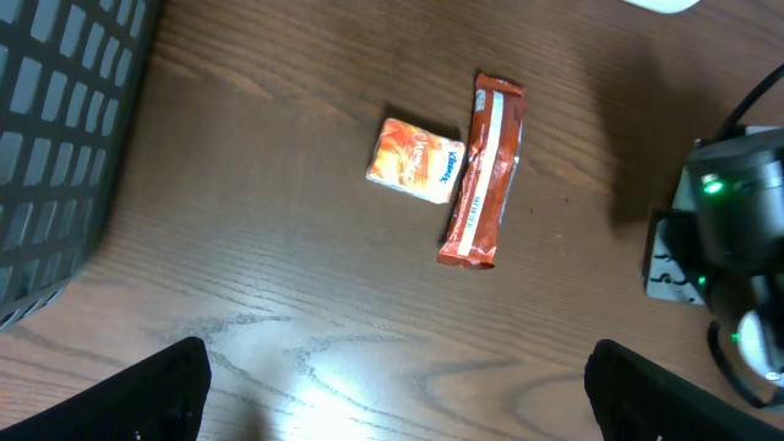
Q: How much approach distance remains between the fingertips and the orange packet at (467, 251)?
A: 23.2 cm
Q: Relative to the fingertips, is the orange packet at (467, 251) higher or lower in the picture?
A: higher
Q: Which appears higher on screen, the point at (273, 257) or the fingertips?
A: the point at (273, 257)
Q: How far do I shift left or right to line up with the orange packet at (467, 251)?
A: right 6.3 cm
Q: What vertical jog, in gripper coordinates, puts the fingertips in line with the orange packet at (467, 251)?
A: down 10.5 cm
